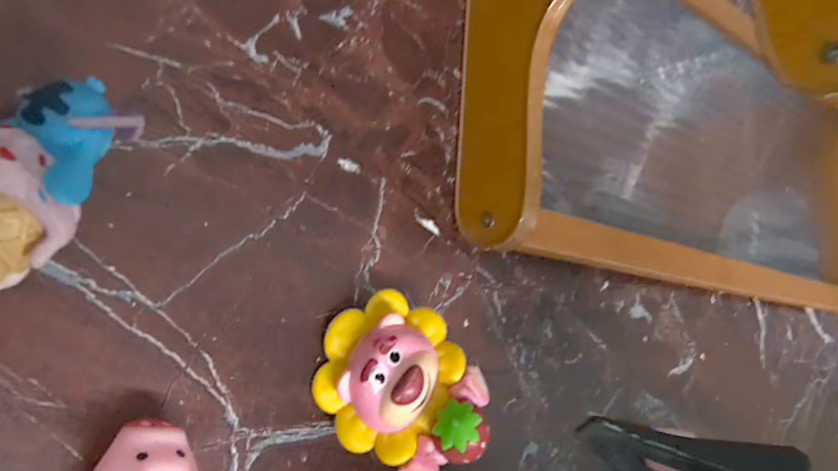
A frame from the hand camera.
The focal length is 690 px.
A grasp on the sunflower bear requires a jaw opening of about 0.056 metres.
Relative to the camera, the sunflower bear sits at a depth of 0.249 metres.
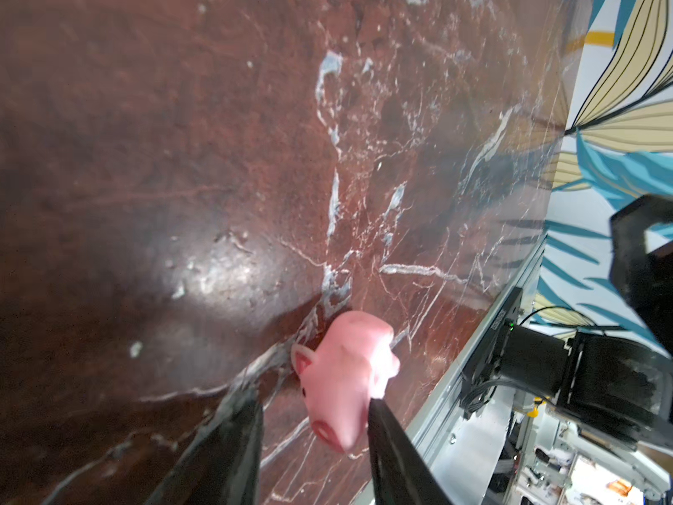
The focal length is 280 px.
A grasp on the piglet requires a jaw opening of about 0.035 metres.
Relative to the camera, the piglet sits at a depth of 0.091 metres.
